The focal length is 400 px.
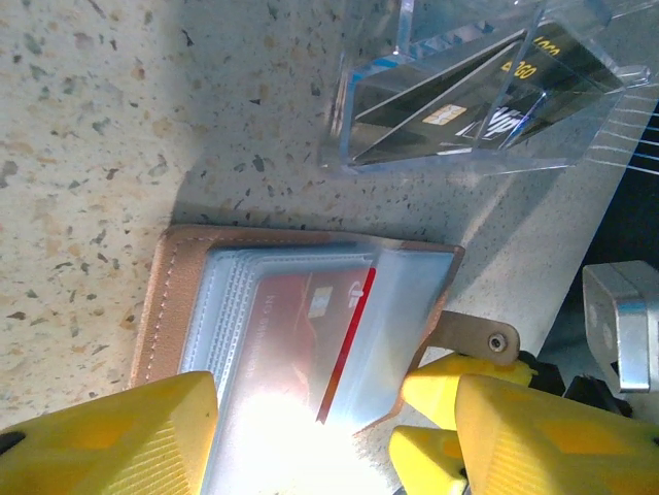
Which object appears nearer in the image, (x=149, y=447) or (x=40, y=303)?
(x=149, y=447)

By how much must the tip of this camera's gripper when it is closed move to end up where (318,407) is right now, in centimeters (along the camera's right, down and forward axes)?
(-0.5, 2.9, 6.4)

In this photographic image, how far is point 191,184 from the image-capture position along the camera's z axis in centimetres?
9.7

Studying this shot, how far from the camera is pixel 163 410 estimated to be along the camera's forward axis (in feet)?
0.232

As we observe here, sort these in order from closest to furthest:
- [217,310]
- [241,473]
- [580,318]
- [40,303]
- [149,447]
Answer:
[149,447], [40,303], [217,310], [241,473], [580,318]

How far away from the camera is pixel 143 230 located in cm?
9.3

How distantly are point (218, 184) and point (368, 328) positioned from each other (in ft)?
0.287

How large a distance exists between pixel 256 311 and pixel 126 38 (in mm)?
69

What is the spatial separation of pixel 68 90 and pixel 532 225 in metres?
0.322

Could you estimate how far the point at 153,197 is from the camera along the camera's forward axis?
3.59 inches

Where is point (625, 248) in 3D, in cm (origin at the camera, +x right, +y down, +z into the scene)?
(42.2, 0.2, 56.5)

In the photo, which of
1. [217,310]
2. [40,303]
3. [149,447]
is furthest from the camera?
[217,310]

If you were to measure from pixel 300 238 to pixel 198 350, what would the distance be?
0.150 ft

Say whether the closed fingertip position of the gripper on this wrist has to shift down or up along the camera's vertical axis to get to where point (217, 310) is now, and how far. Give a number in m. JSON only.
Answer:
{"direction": "up", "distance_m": 0.018}

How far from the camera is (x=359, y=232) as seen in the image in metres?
0.153

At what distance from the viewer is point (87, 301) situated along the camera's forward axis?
0.090 metres

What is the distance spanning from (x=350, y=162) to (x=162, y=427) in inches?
3.68

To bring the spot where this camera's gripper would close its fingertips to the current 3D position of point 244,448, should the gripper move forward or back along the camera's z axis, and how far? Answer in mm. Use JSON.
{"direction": "forward", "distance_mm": 39}

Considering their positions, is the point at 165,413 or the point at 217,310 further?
the point at 217,310

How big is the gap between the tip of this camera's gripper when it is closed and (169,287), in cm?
4.8

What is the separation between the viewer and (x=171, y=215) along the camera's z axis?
96mm

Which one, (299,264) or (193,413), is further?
(299,264)

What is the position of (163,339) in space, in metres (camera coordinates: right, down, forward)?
(-0.042, 0.024, 0.102)

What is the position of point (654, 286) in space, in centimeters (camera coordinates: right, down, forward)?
(11.8, 1.4, 14.4)

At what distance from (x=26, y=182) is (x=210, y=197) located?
0.126 ft

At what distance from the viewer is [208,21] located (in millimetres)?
85

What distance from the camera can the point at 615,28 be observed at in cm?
27.2
